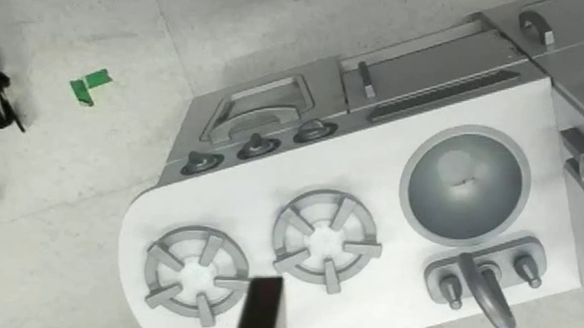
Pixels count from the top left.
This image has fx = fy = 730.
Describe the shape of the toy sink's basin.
The basin is round, like a bowl.

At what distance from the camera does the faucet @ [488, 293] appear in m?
0.84 m.

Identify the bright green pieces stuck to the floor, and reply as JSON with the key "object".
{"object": "tape"}

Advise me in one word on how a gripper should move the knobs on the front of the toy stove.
Gently

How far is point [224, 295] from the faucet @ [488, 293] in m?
0.34 m.

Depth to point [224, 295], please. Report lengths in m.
0.96 m.

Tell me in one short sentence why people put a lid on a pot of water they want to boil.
A lid traps heat, so the water boils sooner.

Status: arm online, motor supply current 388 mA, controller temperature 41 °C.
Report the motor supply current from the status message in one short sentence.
The motor supply current is 388 mA.

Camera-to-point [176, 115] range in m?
1.40 m.

